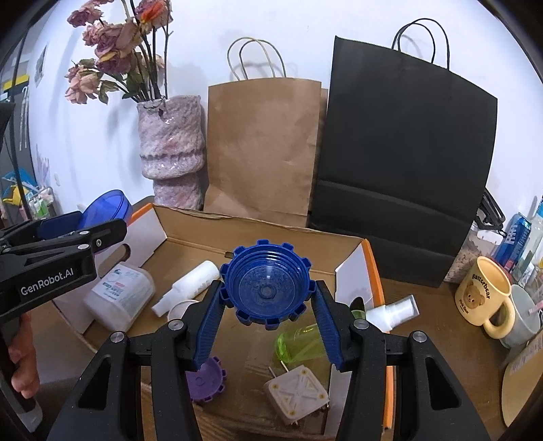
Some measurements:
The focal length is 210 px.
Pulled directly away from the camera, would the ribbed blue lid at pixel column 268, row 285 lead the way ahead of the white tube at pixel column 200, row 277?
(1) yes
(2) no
2

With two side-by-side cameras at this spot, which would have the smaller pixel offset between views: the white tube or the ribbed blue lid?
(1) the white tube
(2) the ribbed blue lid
1

